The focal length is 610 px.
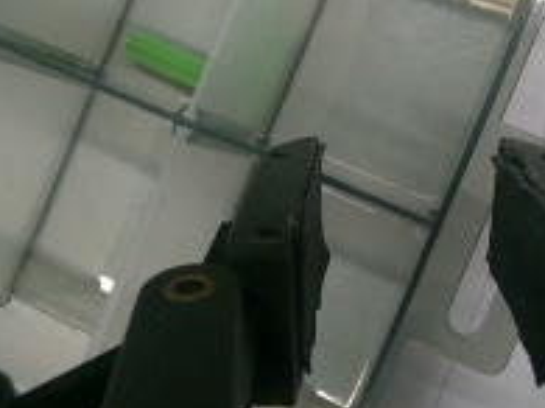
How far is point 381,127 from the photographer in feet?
0.462

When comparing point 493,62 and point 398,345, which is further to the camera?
point 493,62

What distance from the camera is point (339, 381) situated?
144mm

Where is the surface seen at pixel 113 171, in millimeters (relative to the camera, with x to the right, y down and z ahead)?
(-40, -8, 162)

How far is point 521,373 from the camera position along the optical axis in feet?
0.432

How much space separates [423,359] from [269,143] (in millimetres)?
63

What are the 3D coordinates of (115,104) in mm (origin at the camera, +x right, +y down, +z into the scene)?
(-39, -26, 162)

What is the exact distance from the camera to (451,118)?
136 millimetres

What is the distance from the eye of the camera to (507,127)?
127mm

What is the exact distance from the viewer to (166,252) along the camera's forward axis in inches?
5.13

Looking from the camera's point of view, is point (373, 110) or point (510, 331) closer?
point (510, 331)

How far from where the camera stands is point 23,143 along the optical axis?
15.0 centimetres

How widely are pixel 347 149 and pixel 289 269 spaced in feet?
0.240

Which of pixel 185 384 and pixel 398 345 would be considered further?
pixel 398 345

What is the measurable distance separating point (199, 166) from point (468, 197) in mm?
56

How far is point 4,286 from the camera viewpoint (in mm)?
166

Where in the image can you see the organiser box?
[115,79]

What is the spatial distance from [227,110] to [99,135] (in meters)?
0.052
